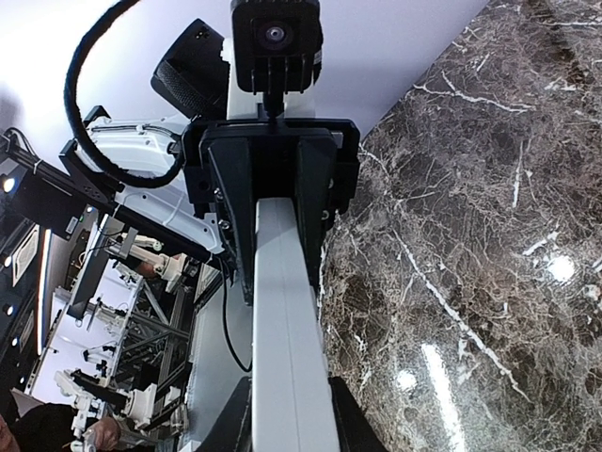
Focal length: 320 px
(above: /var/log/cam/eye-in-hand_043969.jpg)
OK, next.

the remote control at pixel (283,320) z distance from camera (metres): 0.09
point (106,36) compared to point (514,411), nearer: point (514,411)
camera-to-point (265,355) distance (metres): 0.08
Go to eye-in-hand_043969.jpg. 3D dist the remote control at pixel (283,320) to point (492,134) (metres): 0.37
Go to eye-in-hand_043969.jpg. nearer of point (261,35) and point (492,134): point (261,35)
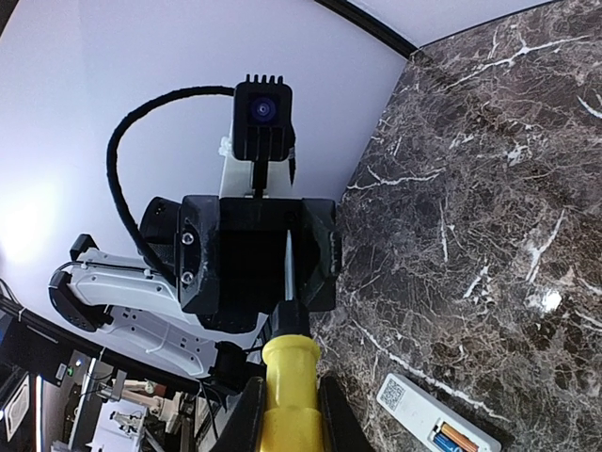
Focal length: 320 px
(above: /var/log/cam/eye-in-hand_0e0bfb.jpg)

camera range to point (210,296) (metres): 0.15
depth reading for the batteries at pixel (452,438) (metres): 0.20
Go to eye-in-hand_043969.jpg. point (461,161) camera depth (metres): 0.37
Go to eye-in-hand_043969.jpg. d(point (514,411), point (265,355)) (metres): 0.24
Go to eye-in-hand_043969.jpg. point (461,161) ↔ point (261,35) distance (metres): 0.34
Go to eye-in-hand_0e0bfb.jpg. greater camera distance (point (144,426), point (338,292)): point (144,426)
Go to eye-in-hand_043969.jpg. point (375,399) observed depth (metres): 0.31
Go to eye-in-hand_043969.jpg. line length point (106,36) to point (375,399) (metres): 0.75
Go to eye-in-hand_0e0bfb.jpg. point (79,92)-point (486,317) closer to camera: point (486,317)
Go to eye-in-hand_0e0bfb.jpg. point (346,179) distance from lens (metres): 0.72
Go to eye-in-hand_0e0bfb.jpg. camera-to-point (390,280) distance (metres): 0.41
